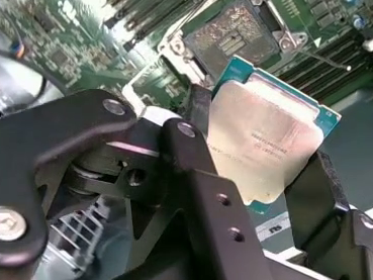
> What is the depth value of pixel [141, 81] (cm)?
Around 34.5 centimeters
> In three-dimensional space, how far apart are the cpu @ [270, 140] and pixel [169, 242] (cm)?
Around 6.7 centimeters
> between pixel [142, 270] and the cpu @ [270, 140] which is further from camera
The cpu @ [270, 140]
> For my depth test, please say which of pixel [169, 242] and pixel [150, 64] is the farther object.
Pixel [150, 64]
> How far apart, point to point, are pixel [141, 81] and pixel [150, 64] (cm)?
Around 1.8 centimeters
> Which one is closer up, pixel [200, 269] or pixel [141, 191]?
Pixel [200, 269]
